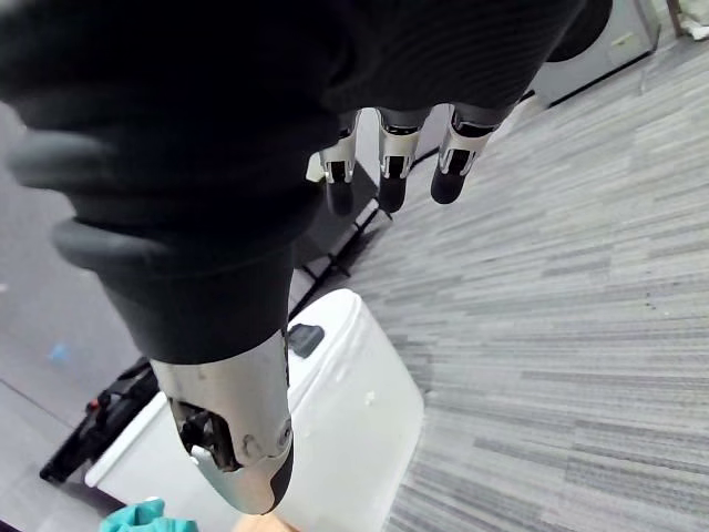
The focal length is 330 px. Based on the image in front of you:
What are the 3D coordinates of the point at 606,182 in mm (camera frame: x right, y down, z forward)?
(951, -356, 1211)

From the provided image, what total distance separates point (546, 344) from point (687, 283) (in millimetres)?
321

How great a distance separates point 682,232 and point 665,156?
0.415 meters

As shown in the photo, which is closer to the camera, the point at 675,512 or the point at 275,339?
the point at 275,339

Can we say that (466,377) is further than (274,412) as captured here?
Yes

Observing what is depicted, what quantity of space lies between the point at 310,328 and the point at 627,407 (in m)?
0.697

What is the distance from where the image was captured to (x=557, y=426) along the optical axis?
72.1cm

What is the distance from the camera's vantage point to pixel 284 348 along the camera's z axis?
0.082m

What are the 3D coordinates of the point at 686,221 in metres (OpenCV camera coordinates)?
(0.890, -0.155, 0.861)

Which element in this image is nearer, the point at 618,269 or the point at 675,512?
the point at 675,512

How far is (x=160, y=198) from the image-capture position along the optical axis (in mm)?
50

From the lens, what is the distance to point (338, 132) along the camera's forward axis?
0.061m

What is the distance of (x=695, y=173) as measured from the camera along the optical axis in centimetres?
95.0

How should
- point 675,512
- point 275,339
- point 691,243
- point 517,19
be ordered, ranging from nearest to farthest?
point 517,19 → point 275,339 → point 675,512 → point 691,243

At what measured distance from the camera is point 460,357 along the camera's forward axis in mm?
1073

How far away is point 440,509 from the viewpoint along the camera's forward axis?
76.2 cm

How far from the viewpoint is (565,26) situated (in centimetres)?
6.1

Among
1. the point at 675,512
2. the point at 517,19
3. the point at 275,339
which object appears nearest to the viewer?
the point at 517,19

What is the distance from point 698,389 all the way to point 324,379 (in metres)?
0.714

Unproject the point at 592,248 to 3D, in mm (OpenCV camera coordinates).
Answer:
(760, -98, 1027)

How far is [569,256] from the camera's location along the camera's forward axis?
1.065m

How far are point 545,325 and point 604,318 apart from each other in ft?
0.452

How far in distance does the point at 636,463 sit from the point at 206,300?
812 mm
